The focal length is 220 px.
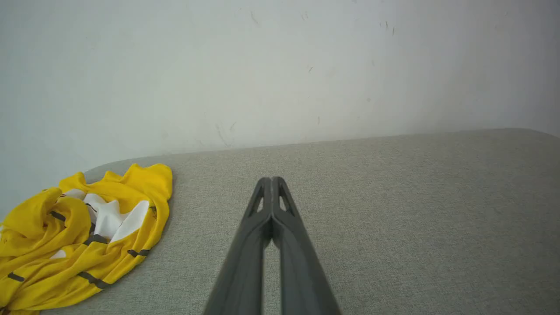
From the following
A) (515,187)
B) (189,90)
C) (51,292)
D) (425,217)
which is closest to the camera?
(51,292)

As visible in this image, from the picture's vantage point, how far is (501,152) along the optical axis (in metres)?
0.385

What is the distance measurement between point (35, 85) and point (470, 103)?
3.582 ft

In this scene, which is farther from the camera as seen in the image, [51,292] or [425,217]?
[425,217]

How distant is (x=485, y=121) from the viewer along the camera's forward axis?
612 mm

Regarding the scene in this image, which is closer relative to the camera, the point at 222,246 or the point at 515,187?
the point at 222,246

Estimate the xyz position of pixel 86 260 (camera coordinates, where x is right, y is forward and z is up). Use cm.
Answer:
(-19.2, 21.0, -11.0)

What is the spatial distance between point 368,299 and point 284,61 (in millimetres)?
454

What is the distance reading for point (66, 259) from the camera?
21.2 centimetres

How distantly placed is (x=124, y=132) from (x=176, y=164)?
0.261 metres

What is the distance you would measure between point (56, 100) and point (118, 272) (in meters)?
0.520

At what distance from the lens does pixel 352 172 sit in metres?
0.347

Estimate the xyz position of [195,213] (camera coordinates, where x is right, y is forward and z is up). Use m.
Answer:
(-0.110, 0.291, -0.083)

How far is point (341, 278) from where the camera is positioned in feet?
0.687

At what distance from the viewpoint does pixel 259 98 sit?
0.533m

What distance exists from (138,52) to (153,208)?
366mm

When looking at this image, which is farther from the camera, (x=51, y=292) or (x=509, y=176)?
(x=509, y=176)

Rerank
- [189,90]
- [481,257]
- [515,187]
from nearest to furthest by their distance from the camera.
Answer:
[481,257] → [515,187] → [189,90]

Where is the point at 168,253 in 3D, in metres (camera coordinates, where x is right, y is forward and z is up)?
(-0.124, 0.244, -0.116)

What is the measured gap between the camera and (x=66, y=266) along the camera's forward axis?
0.671 ft

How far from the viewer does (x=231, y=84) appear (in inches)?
20.07

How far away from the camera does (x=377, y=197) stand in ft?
0.973

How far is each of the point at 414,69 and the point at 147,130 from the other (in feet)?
2.244
